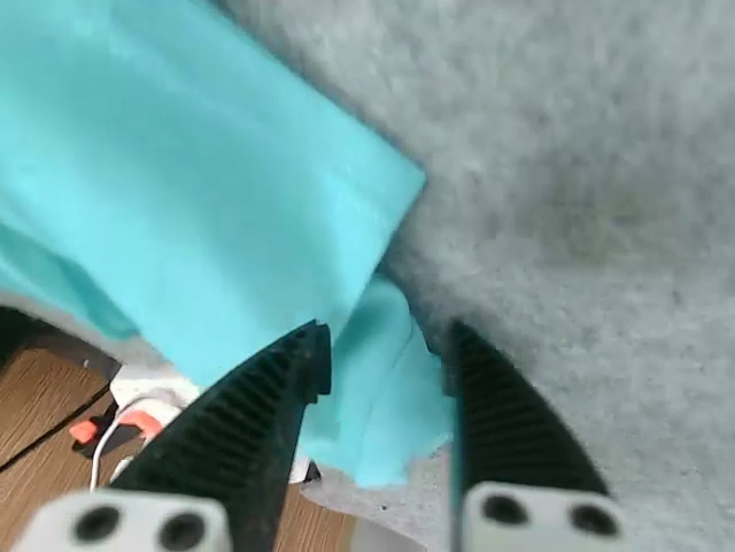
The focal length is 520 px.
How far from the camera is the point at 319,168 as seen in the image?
0.132m

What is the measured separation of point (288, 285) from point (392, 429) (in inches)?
2.31

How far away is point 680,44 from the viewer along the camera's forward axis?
96mm

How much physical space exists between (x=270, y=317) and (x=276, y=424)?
6.0 centimetres

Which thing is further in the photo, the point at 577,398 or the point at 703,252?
the point at 577,398

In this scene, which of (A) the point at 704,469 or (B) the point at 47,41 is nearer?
(B) the point at 47,41

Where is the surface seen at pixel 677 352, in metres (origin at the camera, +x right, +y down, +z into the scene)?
(0.093, 0.025, 0.155)

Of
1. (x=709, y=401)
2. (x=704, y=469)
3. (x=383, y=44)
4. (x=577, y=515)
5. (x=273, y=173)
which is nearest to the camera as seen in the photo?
(x=577, y=515)

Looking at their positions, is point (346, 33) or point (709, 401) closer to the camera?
point (346, 33)

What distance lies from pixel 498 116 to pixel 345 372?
8.6 centimetres

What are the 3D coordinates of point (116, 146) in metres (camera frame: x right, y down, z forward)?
(-0.063, -0.031, 0.134)

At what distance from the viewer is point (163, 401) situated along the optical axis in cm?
25.3

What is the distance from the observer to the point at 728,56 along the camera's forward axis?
0.095 m

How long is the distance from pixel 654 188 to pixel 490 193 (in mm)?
36

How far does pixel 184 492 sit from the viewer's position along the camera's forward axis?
0.082 meters

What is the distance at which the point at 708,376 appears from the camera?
160mm

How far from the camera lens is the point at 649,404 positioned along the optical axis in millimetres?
177

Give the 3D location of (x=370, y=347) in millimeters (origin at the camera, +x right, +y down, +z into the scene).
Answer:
(3, 23, 156)

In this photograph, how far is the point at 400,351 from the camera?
159 mm

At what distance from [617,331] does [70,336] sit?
0.797 feet

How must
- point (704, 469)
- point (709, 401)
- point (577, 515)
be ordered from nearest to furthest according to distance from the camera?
point (577, 515)
point (709, 401)
point (704, 469)

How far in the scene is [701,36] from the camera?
0.094 meters

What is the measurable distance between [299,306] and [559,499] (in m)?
0.092
